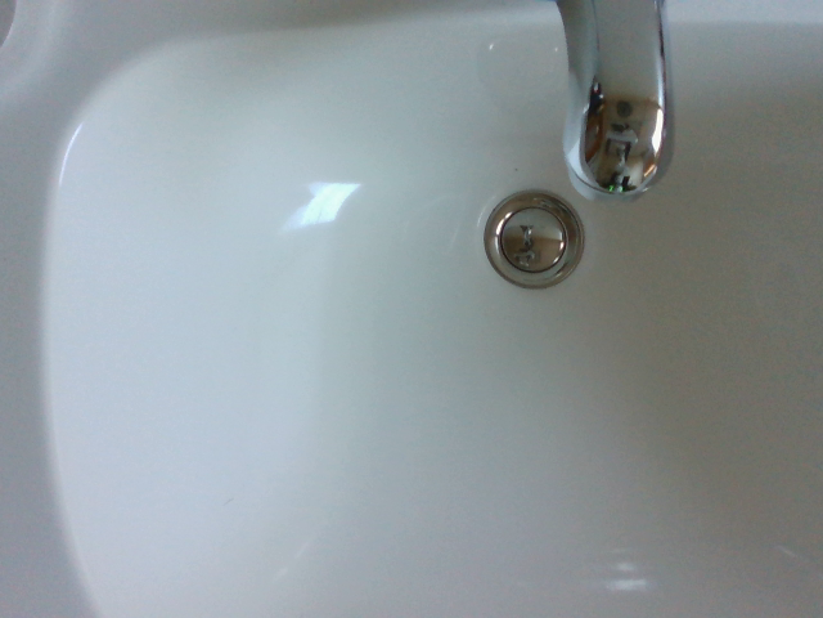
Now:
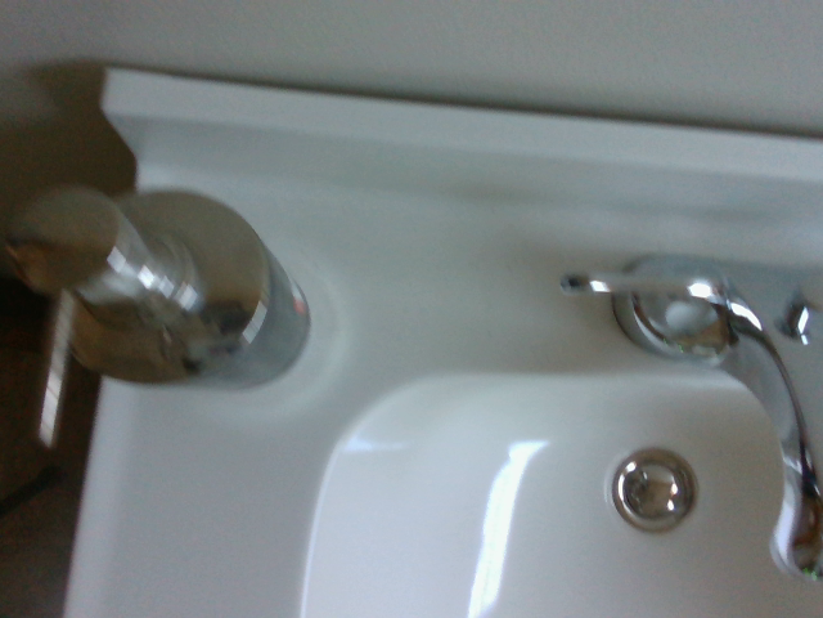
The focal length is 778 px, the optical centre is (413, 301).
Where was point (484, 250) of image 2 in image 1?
out of view
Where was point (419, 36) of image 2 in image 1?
out of view
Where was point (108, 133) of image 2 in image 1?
out of view
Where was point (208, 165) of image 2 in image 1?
out of view
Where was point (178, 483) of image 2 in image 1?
out of view
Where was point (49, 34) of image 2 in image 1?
out of view
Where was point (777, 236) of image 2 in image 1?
out of view
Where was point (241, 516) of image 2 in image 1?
out of view
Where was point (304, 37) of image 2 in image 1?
out of view
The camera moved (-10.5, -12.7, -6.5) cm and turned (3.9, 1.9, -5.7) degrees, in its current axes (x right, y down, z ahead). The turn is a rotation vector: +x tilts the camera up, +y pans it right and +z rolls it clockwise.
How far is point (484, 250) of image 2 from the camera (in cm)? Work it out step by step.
Same point in image 1: out of view, so can't triangulate
Estimated depth: about 37.2 cm
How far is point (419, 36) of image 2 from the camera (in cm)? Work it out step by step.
Same point in image 1: out of view, so can't triangulate
Estimated depth: about 27.1 cm
